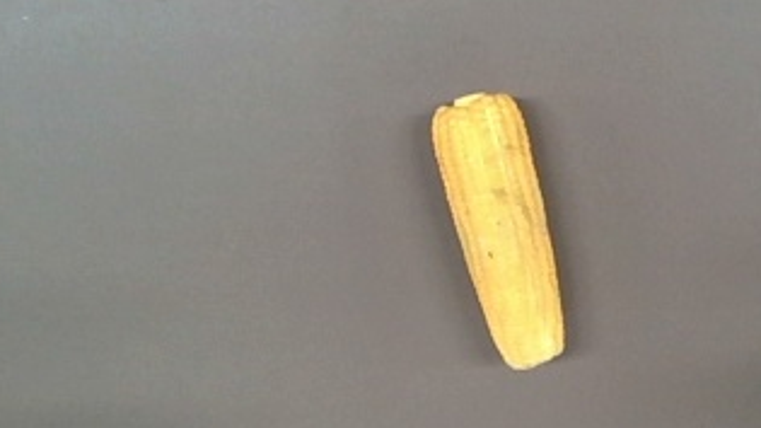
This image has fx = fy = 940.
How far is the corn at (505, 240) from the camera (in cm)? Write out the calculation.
Physical size ≈ 15.6 cm
Edges: (469, 95), (536, 364)
Size in pixels = sqrt((536 - 469)^2 + (364 - 95)^2) = 277 px
Distance = focal length * physical size / size in pixels = 940 * 15.6 / 277 = 52.9 cm
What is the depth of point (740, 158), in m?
0.541
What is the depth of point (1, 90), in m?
0.538
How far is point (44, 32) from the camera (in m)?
0.531
